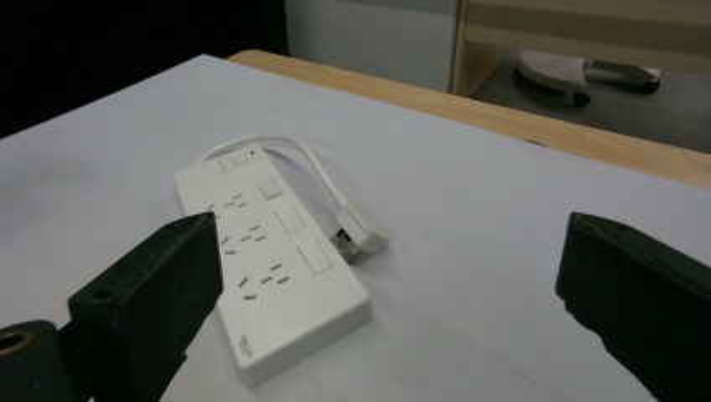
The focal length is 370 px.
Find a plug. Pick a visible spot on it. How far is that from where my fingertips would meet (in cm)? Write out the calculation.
Where the fingertips would meet: pixel (383, 222), depth ≈ 11.2 cm
Plug: pixel (359, 237), depth ≈ 25.6 cm
Forward = object depth − fingertip depth = 25.6 − 11.2 = 14.4 cm
Right of the fingertips ≈ -0.5 cm
Down from the fingertips ≈ 1.9 cm
Total distance = √(forward² + right² + down²) = √(14.4² + (-0.5)² + 1.9²) = 14.5 cm
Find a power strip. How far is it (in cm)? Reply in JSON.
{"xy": [294, 300], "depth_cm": 22.6}
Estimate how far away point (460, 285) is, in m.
0.255
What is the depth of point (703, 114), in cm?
146.3
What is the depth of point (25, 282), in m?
0.282
